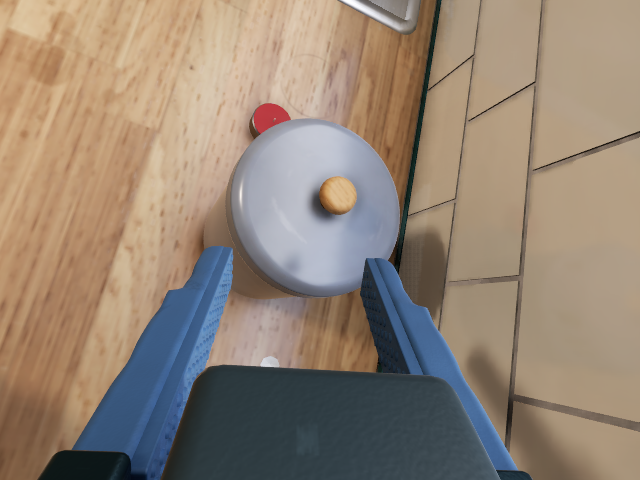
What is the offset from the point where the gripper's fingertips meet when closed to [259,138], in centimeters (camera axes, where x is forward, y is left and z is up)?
(6.9, 2.6, 7.1)

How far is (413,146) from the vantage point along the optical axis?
18.01 inches

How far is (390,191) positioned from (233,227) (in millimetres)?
101

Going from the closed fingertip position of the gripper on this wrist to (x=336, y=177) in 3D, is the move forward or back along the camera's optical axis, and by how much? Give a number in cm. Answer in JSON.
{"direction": "forward", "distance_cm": 5.7}

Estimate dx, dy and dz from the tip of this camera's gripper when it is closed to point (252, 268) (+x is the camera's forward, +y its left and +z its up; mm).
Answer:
(69, 30, -4)

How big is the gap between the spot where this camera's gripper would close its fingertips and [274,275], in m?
0.062

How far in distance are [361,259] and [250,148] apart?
91mm

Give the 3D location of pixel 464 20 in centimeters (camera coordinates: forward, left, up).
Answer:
(43.0, -15.0, 22.9)

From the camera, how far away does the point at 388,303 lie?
0.133m

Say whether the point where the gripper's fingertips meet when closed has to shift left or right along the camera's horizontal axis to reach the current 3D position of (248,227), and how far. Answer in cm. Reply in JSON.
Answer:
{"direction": "left", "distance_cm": 3.0}

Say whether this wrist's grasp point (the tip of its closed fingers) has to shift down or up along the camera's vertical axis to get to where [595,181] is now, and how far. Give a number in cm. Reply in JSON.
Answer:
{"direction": "up", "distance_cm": 4.7}

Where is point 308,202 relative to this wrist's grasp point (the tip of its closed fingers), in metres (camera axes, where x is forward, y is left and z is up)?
(0.066, -0.002, 0.034)

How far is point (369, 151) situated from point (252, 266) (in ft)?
0.338

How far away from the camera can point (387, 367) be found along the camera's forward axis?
0.119 meters

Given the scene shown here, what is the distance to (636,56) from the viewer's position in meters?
0.239

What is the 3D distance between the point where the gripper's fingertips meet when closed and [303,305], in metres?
0.216

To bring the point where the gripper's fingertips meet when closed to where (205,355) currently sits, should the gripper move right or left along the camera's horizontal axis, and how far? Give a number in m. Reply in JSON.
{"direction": "left", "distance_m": 0.023}

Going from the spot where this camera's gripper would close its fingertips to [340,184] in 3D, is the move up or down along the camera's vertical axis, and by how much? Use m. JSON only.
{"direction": "up", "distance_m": 0.043}

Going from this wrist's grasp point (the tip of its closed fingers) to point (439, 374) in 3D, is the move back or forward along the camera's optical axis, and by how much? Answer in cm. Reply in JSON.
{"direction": "back", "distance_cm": 6.7}

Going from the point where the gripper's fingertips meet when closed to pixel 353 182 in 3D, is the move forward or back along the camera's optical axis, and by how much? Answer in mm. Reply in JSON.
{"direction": "forward", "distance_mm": 80}
